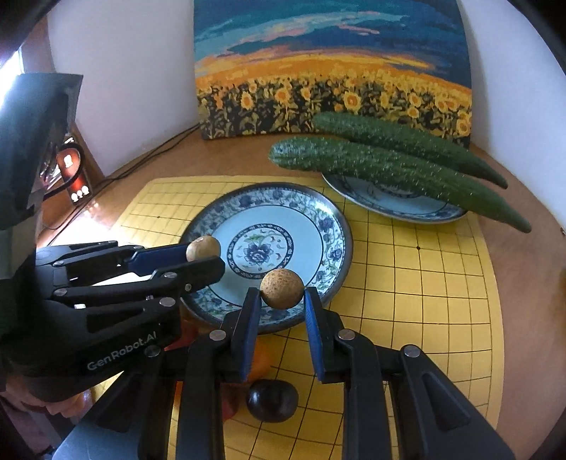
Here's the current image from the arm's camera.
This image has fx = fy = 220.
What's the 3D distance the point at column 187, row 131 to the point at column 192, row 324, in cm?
It comes to 44.3 centimeters.
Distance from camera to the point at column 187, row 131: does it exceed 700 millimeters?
no
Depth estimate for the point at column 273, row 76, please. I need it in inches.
I'd estimate 11.1 inches.
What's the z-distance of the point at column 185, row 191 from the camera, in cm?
I'd estimate 26.3 centimeters.
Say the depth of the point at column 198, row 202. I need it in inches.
I'd say 9.6 inches.
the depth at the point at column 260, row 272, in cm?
Roughly 16.7 centimeters.
